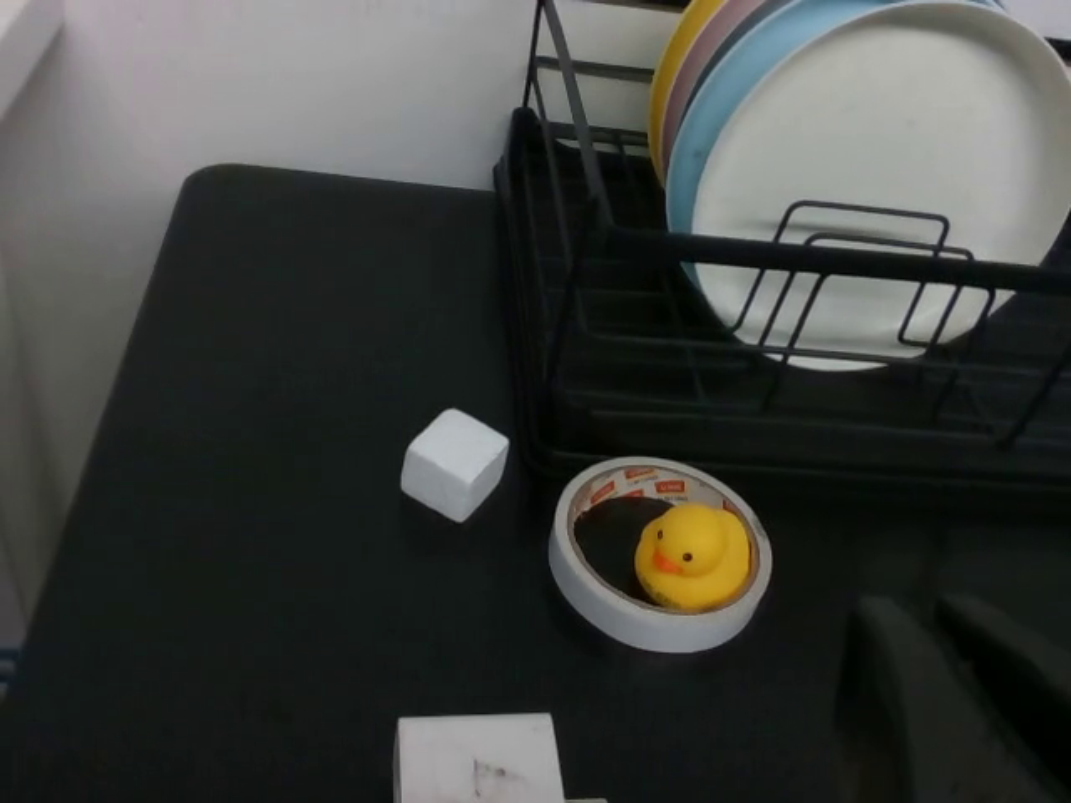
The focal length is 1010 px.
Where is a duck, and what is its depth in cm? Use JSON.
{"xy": [693, 552], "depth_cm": 42.1}
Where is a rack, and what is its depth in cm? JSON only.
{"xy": [626, 363], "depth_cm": 54.6}
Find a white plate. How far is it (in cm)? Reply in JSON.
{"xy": [927, 107], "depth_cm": 49.4}
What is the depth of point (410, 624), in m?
0.410
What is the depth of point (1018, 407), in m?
0.569
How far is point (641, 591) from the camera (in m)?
0.439
